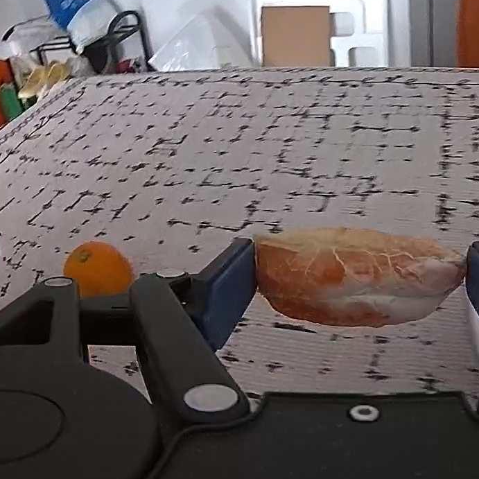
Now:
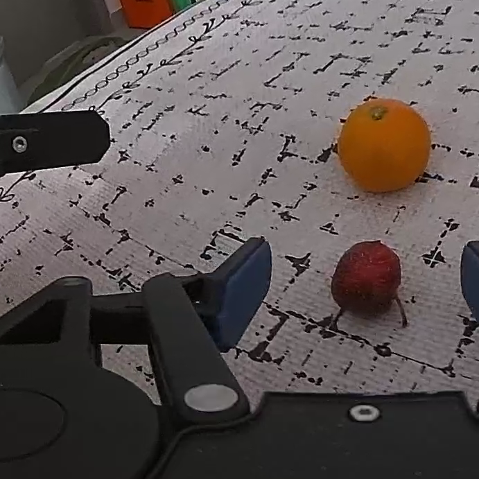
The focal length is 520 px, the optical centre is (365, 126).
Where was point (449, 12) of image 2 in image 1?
[184, 141]
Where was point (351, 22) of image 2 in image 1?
[103, 156]
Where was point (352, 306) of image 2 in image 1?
hidden
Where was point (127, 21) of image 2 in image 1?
out of view
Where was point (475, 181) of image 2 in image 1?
hidden
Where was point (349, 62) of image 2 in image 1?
[92, 199]
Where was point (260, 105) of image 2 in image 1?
[22, 243]
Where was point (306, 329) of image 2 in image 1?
hidden
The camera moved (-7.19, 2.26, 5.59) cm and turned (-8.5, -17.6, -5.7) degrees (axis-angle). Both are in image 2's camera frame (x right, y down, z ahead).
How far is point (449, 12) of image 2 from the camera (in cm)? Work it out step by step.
Match in image 1: (184, 141)
Lens distortion: too large to triangulate
Depth by eye: about 34.1 cm
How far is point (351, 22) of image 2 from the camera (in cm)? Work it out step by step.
Match in image 1: (103, 156)
Lens distortion: too large to triangulate
Depth by eye: about 35.0 cm
